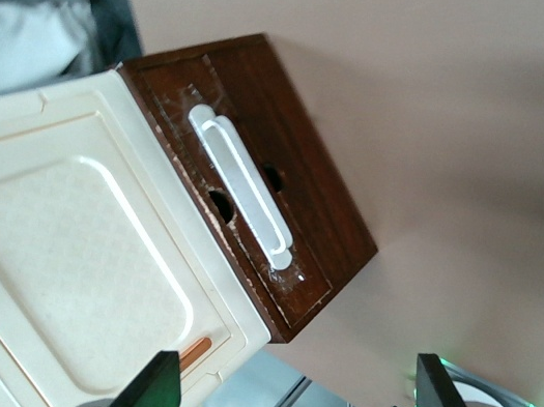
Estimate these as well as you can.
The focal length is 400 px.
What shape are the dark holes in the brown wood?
Round
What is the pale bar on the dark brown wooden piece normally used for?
It is a handle, used for gripping and pulling something open.
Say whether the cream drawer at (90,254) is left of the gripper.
yes
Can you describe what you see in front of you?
A worn dark brown wooden drawer front with a whitish handle sits against a plain wall, next to a cream-coloured panel, with parts of your gripper at the bottom edge.
